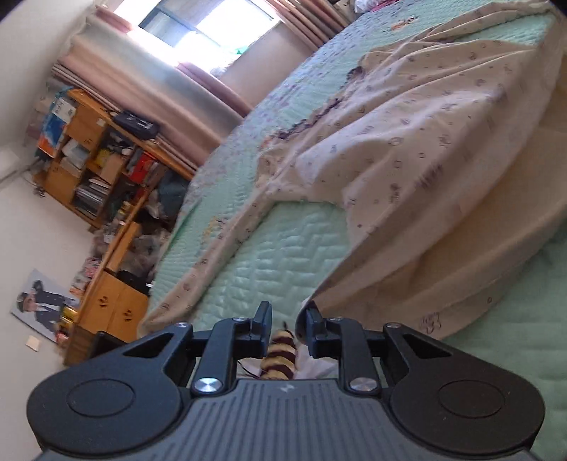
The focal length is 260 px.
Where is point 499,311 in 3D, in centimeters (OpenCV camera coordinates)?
(12.5, 3.9, 11.5)

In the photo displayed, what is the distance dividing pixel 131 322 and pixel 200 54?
2.729 meters

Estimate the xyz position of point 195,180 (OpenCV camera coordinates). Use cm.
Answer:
(-50.9, -36.2, 139.6)

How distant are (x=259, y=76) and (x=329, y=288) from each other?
2.543 metres

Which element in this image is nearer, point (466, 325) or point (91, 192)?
point (466, 325)

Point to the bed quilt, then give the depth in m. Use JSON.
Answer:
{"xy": [284, 255], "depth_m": 0.313}

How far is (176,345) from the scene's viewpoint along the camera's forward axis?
7.9 cm

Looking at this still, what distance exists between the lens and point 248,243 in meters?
0.420

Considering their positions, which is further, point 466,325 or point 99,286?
point 99,286

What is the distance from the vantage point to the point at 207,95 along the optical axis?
1.980 metres

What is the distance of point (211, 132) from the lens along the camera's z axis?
211.7cm

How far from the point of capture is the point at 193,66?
184.4cm

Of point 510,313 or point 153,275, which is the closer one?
point 510,313

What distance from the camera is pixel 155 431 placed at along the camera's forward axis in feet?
0.137

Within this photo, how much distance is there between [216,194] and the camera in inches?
31.11

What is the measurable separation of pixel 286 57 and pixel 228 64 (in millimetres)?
562

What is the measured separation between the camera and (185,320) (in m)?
0.431

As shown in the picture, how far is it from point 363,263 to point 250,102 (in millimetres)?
2481
